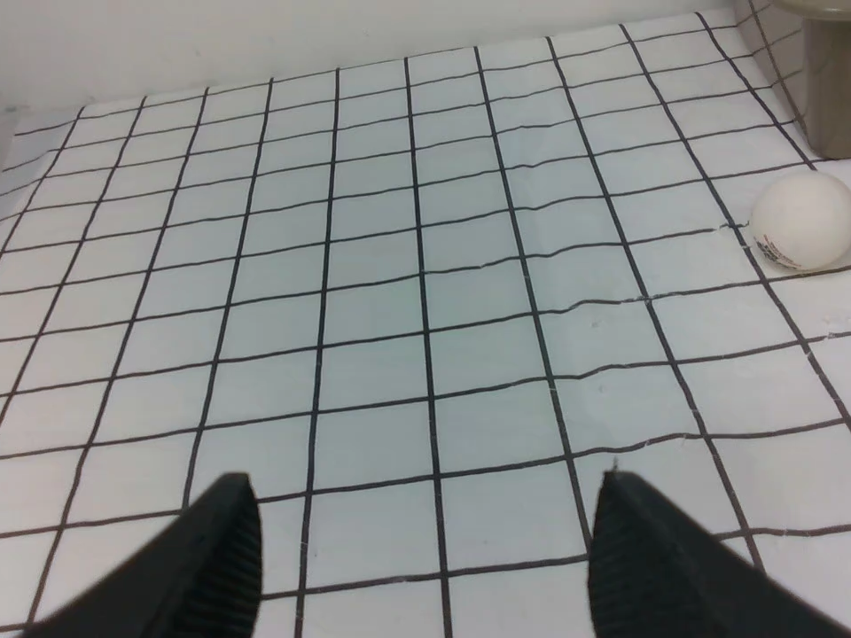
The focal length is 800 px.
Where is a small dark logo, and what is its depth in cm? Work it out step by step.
Location: (776, 254)
Edges: (758, 238), (790, 268)
Size in the image = sqrt((790 - 758)^2 + (268 - 238)^2) = 44 px
True size ≈ 1.8 cm
Depth = focal length * true size / size in the image = 800 * 1.8 / 44 = 32.7 cm
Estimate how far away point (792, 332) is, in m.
0.314
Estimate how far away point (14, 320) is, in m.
0.409
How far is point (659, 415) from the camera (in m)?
0.296
